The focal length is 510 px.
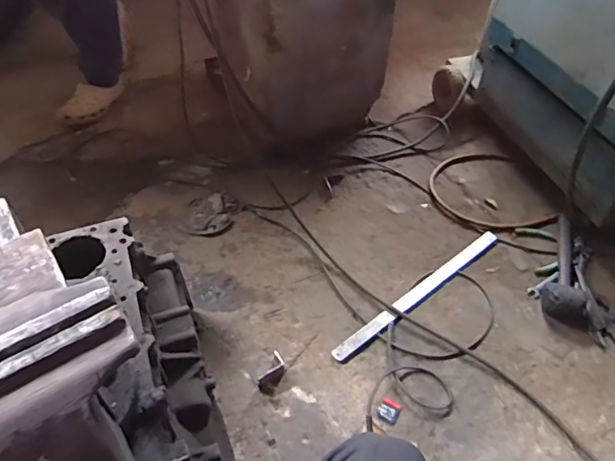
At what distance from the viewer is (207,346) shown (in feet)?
3.643

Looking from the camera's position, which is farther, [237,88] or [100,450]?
[237,88]

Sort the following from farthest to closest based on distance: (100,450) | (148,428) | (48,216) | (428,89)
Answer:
(428,89) → (48,216) → (148,428) → (100,450)

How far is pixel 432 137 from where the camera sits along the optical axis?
1.515 m

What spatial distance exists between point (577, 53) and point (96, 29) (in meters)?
1.306

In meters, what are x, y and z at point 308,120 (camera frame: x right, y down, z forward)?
(0.002, -0.297, 1.376)

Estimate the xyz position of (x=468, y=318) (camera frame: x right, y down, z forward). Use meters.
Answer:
(0.358, 0.196, 1.134)

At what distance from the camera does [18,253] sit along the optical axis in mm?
625

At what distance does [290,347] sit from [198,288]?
0.874ft

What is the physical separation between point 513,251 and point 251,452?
77.3 cm

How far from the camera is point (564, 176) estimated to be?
1262 millimetres

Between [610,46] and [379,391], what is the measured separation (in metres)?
0.844

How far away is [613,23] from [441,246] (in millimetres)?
599

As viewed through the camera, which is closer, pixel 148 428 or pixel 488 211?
pixel 148 428

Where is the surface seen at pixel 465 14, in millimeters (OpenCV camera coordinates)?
(649, -885, 2083)

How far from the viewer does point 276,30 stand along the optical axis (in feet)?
3.864

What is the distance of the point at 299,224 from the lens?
129.0 centimetres

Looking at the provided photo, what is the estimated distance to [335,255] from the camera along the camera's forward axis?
4.073 feet

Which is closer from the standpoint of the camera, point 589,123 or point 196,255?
point 589,123

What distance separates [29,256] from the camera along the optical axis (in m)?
0.622

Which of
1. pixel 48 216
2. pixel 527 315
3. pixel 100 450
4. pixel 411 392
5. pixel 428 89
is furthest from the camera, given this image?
pixel 428 89

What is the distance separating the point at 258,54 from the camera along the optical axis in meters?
1.272

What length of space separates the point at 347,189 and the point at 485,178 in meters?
0.392
